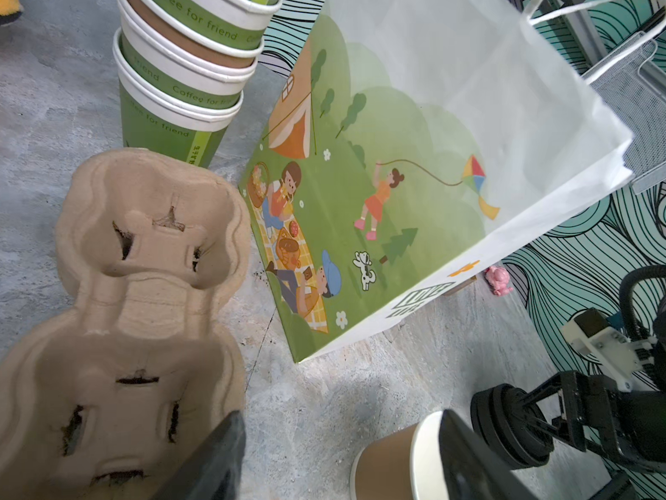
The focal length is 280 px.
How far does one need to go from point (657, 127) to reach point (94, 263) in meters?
0.877

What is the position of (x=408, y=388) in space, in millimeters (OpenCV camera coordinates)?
(91, 156, 336)

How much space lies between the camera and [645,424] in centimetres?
24.2

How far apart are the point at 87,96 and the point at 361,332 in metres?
0.352

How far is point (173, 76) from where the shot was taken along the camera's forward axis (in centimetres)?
19.1

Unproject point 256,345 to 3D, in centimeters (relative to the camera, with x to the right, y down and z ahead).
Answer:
(-7.0, 8.3, 26.3)

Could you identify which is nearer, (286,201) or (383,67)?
(383,67)

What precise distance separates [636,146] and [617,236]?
174 mm

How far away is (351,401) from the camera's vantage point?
0.942 feet

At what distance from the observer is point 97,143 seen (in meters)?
0.281

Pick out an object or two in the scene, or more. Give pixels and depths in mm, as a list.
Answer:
- moulded pulp cup carrier [135,305]: 159 mm
- open white paper bag [425,150]: 168 mm
- lone lidless tan paper cup [385,463]: 210 mm

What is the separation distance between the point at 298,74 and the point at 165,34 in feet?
0.346

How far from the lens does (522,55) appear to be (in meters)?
0.128

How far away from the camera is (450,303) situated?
0.482m

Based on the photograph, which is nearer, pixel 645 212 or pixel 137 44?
pixel 137 44

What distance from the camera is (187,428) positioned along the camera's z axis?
0.168m

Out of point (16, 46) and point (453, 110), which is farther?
point (16, 46)

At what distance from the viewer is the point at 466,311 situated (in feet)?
1.640
